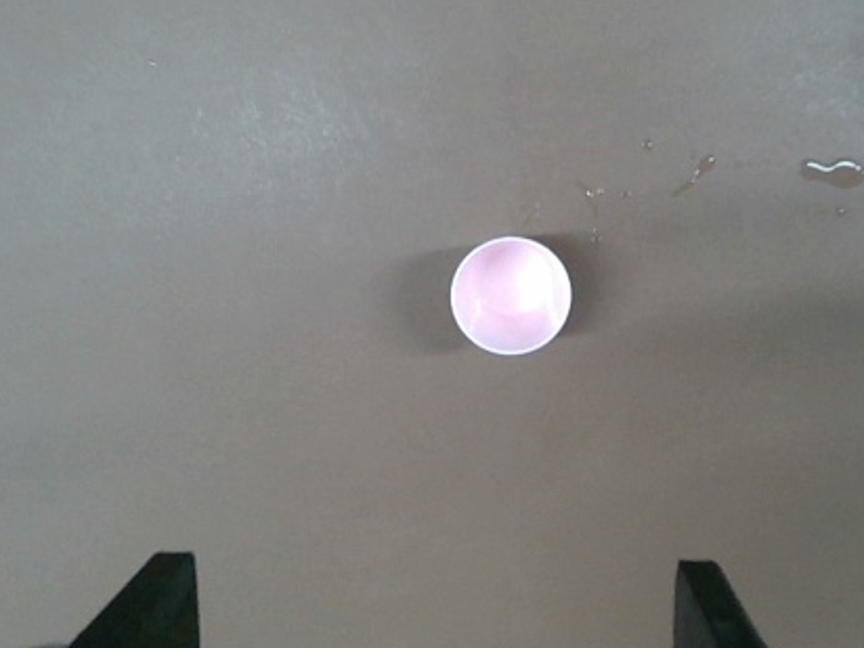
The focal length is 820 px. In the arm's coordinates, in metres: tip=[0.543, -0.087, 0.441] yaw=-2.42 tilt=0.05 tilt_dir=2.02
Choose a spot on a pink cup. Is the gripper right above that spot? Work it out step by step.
Pink cup: at (512, 288)
Spot straight below the gripper: (483, 303)
Gap right in the image: about 0.022 m
Gap up in the image: about 0.010 m
Image right, in the arm's axes = (cos(yaw), sin(yaw)) = (cos(-2.42), sin(-2.42)) = (-0.751, -0.661)
Image up, in the arm's axes = (-sin(yaw), cos(yaw)) = (0.661, -0.751)
Move = gap right * image right + gap up * image up = 0.022 * (-0.751, -0.661) + 0.010 * (0.661, -0.751) = (-0.010, -0.022) m
Goal = tip + move = (0.543, -0.087) + (-0.010, -0.022) = (0.533, -0.109) m
Distance to move = sqrt((-0.010)^2 + (-0.022)^2) = 0.024 m
Lined up (within 0.02 m)? 0.024 >= 0.02, so no
